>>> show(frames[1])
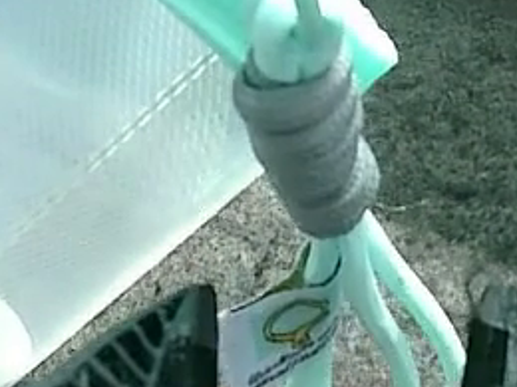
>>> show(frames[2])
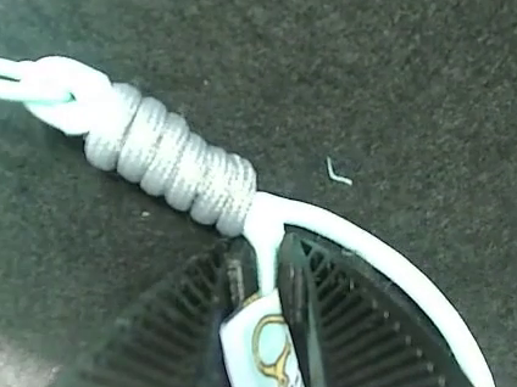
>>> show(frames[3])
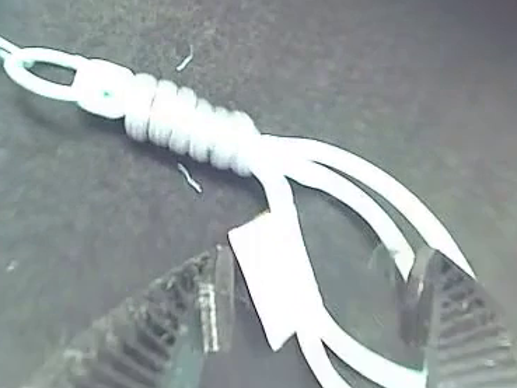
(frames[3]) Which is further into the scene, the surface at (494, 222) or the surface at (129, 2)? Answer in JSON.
{"answer": "surface at (494, 222)"}
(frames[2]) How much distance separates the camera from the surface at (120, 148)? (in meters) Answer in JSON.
{"answer_m": 0.115}
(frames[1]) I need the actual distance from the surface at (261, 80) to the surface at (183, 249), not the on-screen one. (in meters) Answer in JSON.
{"answer_m": 0.140}
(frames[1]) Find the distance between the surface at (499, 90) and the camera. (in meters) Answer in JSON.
{"answer_m": 0.263}
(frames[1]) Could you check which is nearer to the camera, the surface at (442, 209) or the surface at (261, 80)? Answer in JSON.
{"answer": "surface at (261, 80)"}
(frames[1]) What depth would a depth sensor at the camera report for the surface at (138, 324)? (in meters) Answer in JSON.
{"answer_m": 0.120}
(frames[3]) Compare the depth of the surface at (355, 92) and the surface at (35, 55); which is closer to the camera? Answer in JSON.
{"answer": "surface at (35, 55)"}
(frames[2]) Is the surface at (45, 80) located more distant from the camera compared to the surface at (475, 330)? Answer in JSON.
{"answer": false}
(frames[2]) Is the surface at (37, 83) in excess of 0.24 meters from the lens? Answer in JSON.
{"answer": false}
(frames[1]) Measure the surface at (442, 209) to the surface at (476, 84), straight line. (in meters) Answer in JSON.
{"answer_m": 0.043}
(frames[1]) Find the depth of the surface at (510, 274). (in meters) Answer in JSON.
{"answer_m": 0.236}
